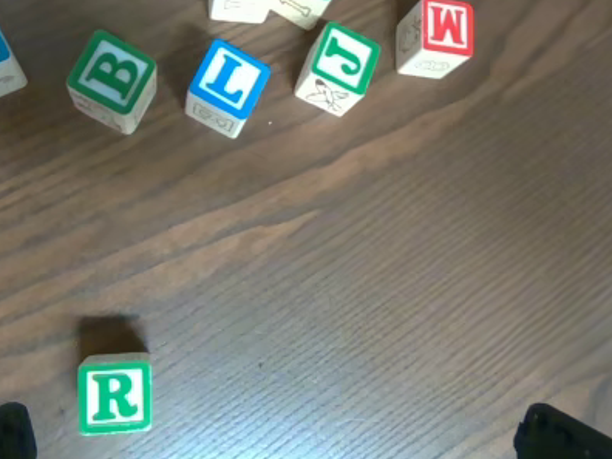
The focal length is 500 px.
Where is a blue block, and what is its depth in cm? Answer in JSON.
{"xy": [234, 74], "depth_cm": 23.5}
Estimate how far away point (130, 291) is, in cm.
24.8
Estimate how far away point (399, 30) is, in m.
0.29
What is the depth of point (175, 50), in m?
0.26
